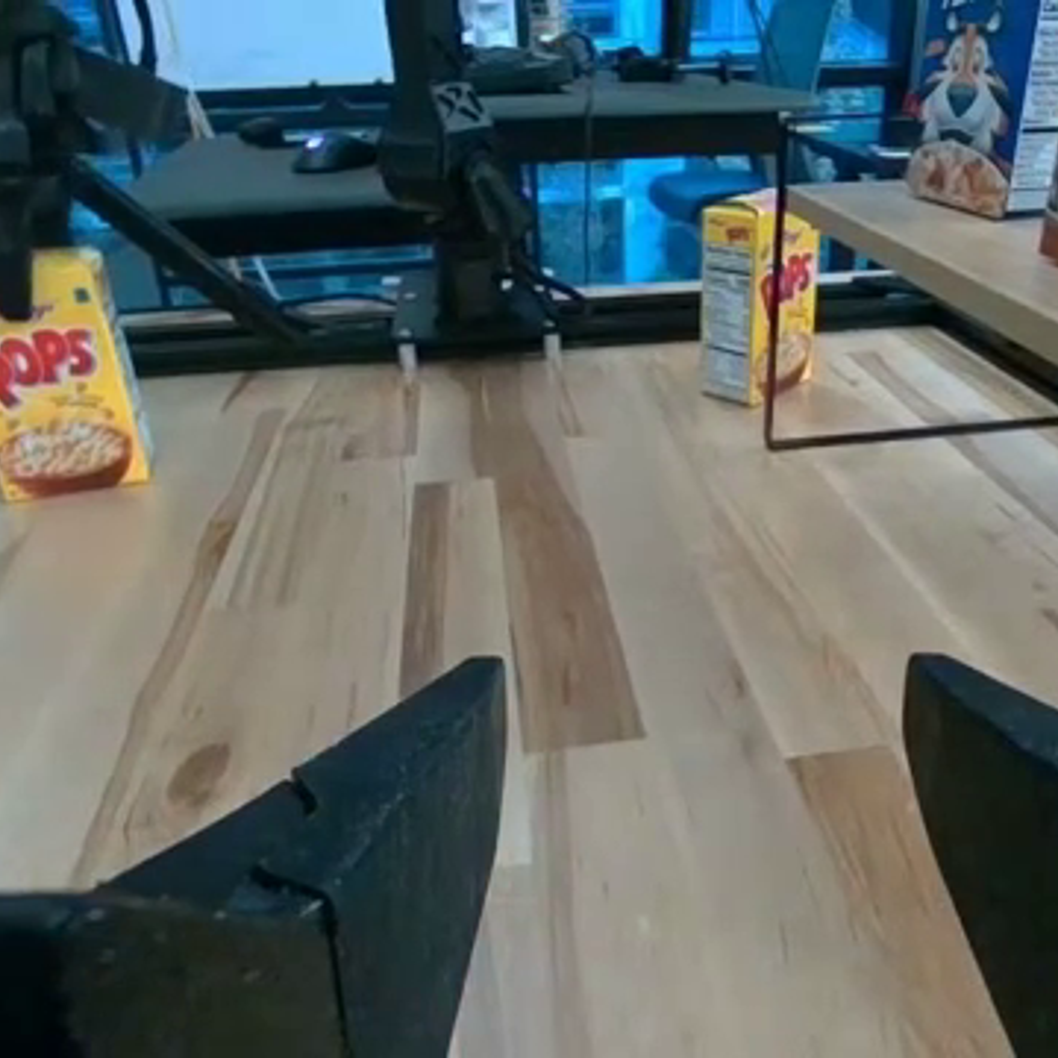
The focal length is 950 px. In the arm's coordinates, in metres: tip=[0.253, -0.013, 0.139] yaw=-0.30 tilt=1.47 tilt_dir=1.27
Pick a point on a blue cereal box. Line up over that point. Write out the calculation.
Blue cereal box: pixel (997, 142)
Where the gripper would land: below the picture
Error right in the picture ≈ 0.141 m
Error up in the picture ≈ 0.332 m
Picture right, in the arm's axes = (cos(yaw), sin(yaw)) = (cos(-0.30), sin(-0.30)) = (0.955, -0.296)
Picture up, in the arm's axes = (-sin(yaw), cos(yaw)) = (0.296, 0.955)
Move = error right × picture right + error up × picture up = 0.141 × (0.955, -0.296) + 0.332 × (0.296, 0.955) = (0.233, 0.275) m
Target = tip + move = (0.253, -0.013) + (0.233, 0.275) = (0.486, 0.262) m
Distance to move = √(0.233² + 0.275²) = 0.360 m
Already lined up (within 0.02 m)? 0.360 ≥ 0.02, so no
